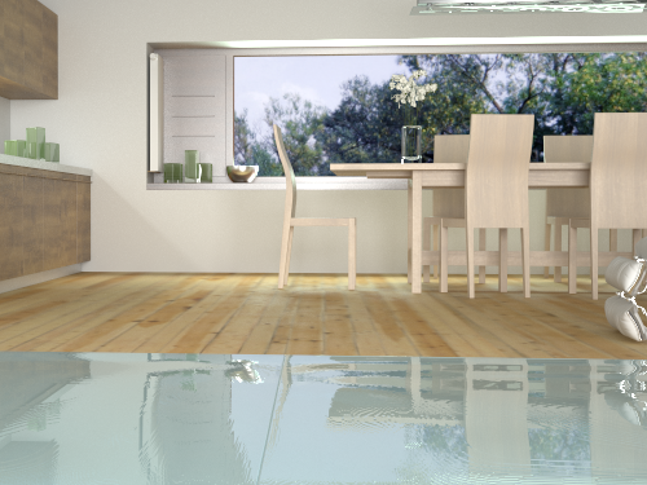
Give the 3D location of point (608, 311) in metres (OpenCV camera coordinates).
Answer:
(1.12, 0.27, 4.67)

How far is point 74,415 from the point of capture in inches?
106

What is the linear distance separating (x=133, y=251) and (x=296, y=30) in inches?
83.4

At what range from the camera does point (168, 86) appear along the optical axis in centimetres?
917

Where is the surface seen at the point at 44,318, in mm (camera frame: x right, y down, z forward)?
(-1247, 343, 5048)

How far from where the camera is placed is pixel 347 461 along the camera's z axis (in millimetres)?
2268

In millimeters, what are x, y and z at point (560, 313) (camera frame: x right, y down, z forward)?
(1112, 335, 5564)

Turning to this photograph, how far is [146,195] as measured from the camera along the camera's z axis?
8832 mm

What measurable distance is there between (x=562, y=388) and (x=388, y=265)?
5.62 meters

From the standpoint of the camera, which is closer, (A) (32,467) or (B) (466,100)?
(A) (32,467)

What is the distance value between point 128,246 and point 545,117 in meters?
3.43

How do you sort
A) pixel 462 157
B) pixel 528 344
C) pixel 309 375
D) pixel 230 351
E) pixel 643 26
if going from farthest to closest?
pixel 643 26 → pixel 462 157 → pixel 528 344 → pixel 230 351 → pixel 309 375

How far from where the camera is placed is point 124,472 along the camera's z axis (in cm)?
212

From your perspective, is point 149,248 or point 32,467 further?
point 149,248

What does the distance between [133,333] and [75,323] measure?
45 centimetres

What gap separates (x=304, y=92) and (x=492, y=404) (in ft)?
21.3

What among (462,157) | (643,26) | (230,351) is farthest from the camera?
(643,26)

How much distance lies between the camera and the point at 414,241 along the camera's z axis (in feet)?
22.3

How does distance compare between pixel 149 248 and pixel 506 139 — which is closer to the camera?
pixel 506 139

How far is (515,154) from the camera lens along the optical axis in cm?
652

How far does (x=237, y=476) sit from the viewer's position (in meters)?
2.11

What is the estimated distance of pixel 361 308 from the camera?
226 inches

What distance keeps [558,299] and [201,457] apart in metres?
4.43
